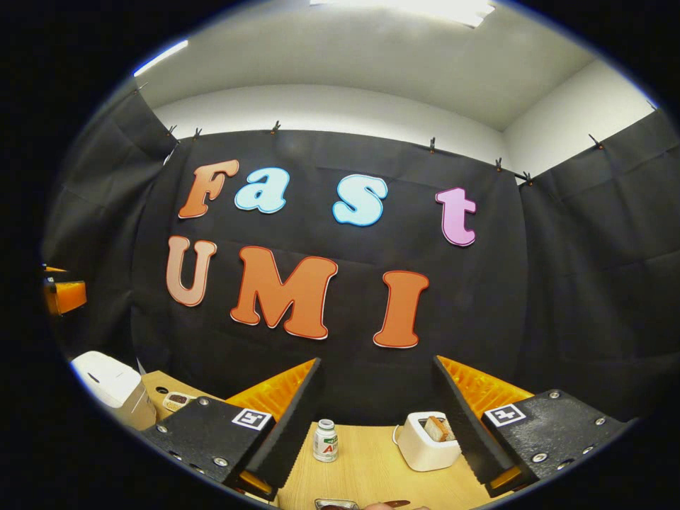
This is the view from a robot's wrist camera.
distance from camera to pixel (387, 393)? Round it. 66 cm
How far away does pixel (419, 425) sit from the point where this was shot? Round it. 40 cm
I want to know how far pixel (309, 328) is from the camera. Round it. 72 cm
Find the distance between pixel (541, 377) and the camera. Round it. 47 cm
